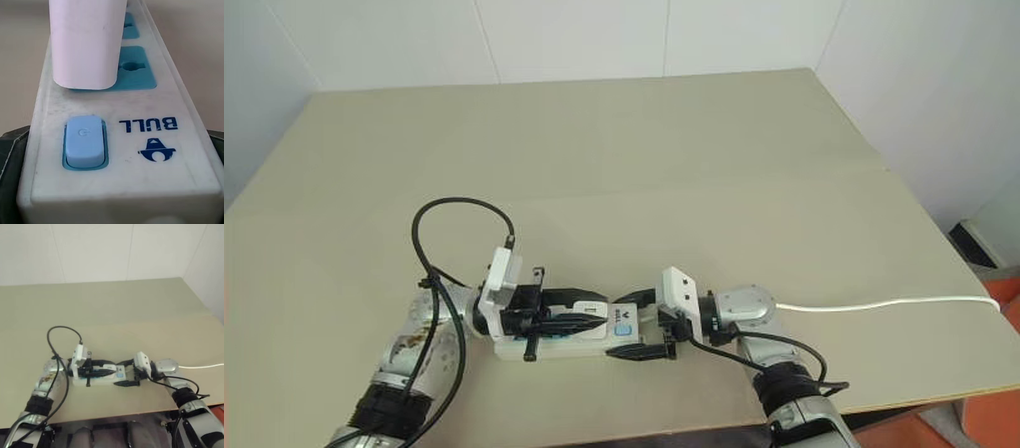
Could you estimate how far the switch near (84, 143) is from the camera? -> about 7.2 cm
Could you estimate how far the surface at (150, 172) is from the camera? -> about 6.9 cm
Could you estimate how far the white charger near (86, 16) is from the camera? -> about 7.5 cm
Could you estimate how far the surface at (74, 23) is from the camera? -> about 7.6 cm
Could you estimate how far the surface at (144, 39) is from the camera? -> about 12.7 cm
